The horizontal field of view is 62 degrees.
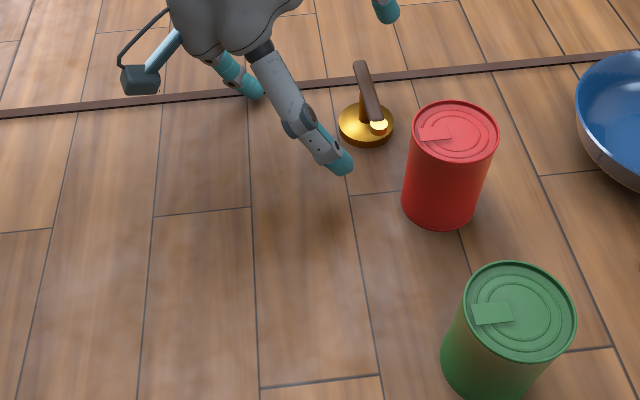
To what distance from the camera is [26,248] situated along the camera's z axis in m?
0.47

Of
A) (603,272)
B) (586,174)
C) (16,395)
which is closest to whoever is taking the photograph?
(16,395)

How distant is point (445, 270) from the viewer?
0.45m

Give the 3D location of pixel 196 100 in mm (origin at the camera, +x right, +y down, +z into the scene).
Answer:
(-133, -107, 577)

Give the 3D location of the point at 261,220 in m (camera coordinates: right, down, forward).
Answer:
(-0.053, 0.019, 0.484)

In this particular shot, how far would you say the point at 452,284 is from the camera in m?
0.44

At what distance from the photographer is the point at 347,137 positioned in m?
0.53

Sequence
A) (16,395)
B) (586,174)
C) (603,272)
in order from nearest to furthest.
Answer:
(16,395) → (603,272) → (586,174)

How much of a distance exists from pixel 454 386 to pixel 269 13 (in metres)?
0.30

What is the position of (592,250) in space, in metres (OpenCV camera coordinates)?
(0.232, 0.043, 0.456)

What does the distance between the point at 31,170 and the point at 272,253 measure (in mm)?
262

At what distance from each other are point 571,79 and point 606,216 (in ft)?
0.59

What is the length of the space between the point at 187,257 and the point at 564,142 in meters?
0.38

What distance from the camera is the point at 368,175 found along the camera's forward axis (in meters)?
0.51

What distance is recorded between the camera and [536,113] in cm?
55.3

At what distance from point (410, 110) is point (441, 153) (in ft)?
0.55

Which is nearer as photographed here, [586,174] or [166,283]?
[166,283]

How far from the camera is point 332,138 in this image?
1.435 feet

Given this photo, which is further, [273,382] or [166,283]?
[166,283]

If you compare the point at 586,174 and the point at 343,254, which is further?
the point at 586,174

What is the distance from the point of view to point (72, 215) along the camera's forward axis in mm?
493

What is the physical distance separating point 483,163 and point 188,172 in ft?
0.91

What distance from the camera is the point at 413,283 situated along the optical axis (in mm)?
443
